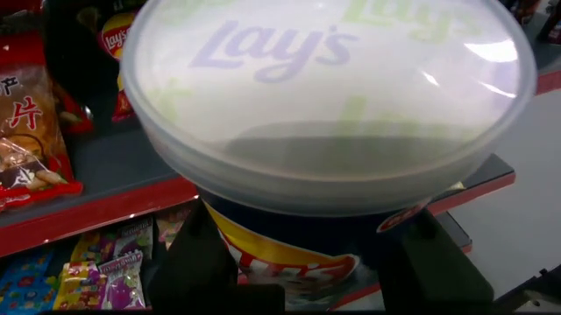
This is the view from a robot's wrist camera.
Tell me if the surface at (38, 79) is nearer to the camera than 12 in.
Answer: No
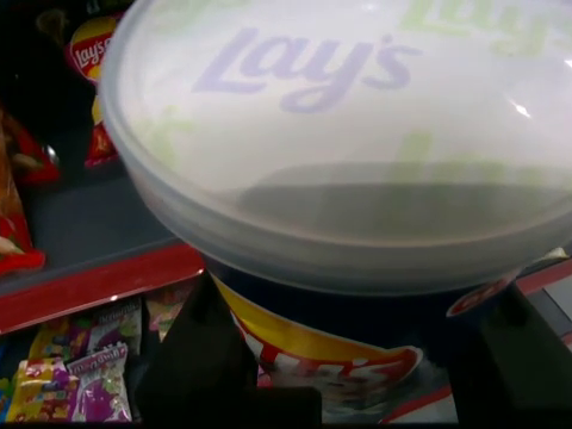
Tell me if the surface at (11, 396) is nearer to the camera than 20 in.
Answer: No
